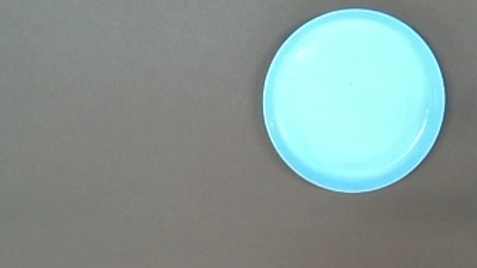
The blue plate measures 18.4 cm across.
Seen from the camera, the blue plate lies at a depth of 56.7 cm.
